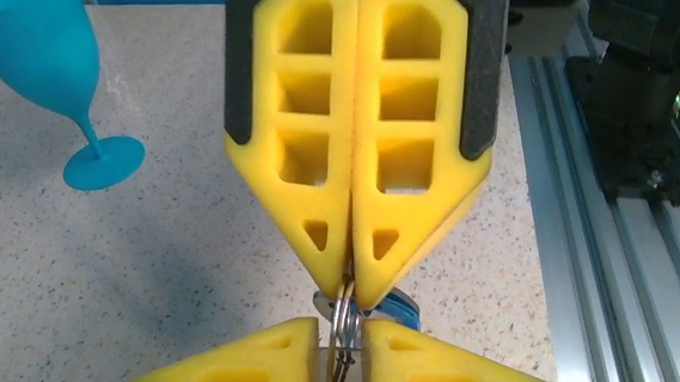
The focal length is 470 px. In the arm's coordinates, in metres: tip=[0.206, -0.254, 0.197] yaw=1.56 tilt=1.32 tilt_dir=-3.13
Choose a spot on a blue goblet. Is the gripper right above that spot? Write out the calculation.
Blue goblet: pixel (24, 18)
Spot straight below the gripper: (339, 344)
Error right in the image ~ -0.211 m
Error up in the image ~ 0.244 m
Image right, in the arm's axes = (cos(yaw), sin(yaw)) = (cos(1.56), sin(1.56)) = (0.011, 1.000)
Image up, in the arm's axes = (-sin(yaw), cos(yaw)) = (-1.000, 0.011)
Move = error right * image right + error up * image up = -0.211 * (0.011, 1.000) + 0.244 * (-1.000, 0.011) = (-0.246, -0.208) m
Target = tip + move = (0.206, -0.254) + (-0.246, -0.208) = (-0.040, -0.462) m
Length of the move = sqrt((-0.246)**2 + (-0.208)**2) = 0.322 m
Lined up (within 0.02 m)? 0.322 >= 0.02, so no
